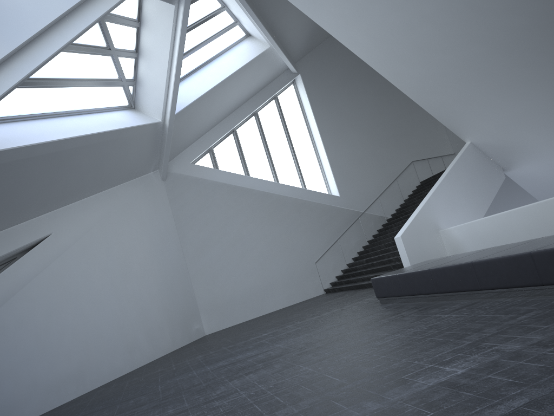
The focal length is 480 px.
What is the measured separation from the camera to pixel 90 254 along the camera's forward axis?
12.0 meters

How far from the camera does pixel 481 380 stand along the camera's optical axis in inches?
143

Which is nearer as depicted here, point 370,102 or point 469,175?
point 469,175

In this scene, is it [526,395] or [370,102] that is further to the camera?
[370,102]

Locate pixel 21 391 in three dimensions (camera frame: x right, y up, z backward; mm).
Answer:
(-4734, -3399, -8903)

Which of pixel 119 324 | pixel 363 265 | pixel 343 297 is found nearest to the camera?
pixel 119 324

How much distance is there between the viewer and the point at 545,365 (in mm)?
3538

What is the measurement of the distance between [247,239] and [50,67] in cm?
932

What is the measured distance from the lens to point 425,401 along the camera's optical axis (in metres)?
3.55

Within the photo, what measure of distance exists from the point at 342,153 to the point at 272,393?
17315 mm

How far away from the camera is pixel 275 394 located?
5138 millimetres

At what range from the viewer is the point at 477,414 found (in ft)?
9.97

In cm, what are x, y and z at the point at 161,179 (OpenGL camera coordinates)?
(-407, 100, -1693)

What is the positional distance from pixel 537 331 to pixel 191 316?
1269 centimetres

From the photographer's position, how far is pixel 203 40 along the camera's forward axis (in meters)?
16.8

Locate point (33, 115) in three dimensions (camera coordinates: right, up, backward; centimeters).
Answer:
(-558, 212, -1100)

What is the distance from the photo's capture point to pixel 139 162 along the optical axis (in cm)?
1512

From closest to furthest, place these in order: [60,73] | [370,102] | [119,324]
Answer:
1. [60,73]
2. [119,324]
3. [370,102]

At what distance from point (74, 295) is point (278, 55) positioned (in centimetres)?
1298

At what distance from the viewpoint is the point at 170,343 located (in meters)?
14.1

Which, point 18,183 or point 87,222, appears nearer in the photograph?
point 18,183

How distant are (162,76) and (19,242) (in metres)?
6.56

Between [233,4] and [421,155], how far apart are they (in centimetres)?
1291
